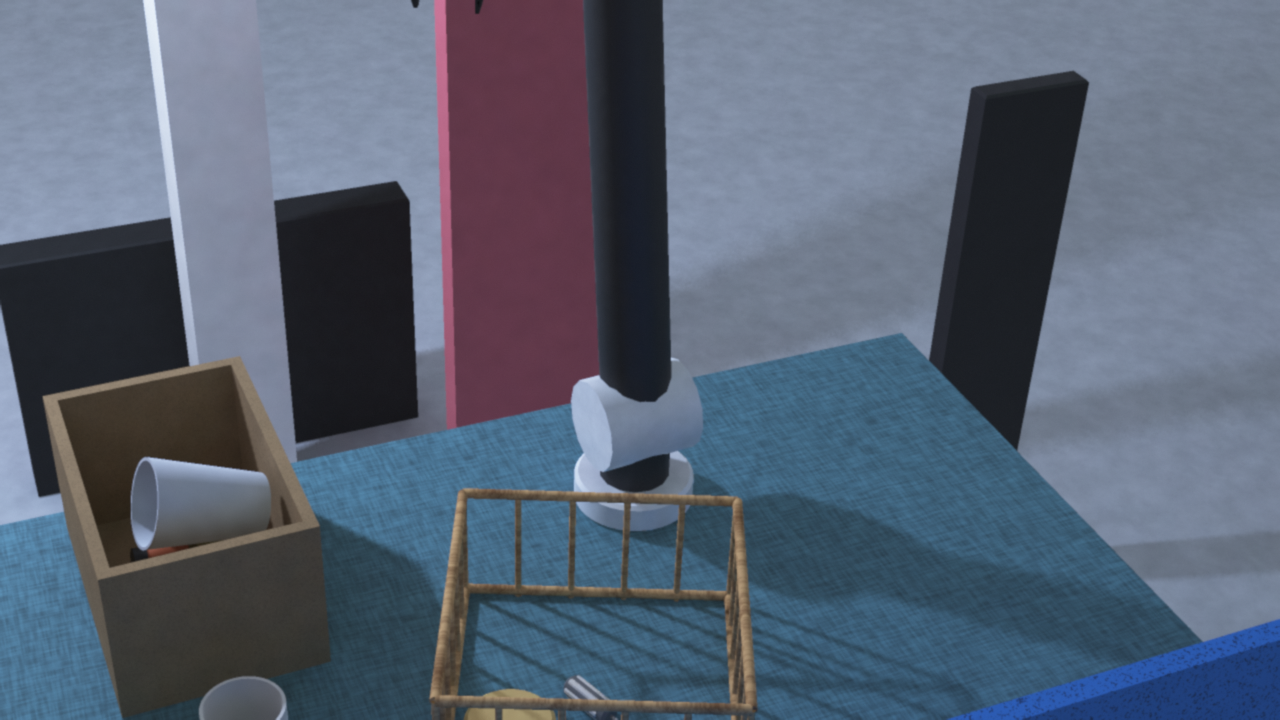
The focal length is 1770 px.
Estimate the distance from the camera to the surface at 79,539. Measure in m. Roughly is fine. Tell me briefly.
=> Around 1.7 m.
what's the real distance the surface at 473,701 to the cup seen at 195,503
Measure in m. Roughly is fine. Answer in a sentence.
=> It's about 0.3 m.
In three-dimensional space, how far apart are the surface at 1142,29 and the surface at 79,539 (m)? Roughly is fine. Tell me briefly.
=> Looks like 4.2 m.
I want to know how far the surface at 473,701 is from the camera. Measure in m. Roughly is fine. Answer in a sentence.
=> That's 1.5 m.
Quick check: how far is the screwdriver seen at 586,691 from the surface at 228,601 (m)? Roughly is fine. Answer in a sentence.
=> I get 0.3 m.
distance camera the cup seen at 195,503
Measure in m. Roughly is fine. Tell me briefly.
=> 1.7 m or so.
